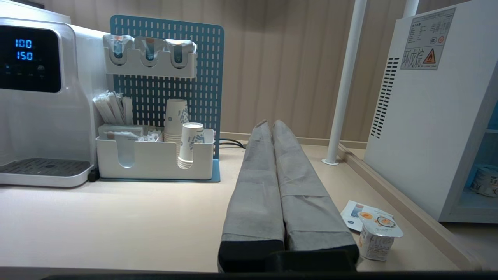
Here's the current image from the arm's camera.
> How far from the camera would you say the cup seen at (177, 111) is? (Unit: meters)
It's 0.674 meters away.
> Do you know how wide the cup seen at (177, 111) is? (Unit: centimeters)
That'd be about 5.9 centimeters.
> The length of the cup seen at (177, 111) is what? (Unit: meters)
Estimated 0.096 meters.
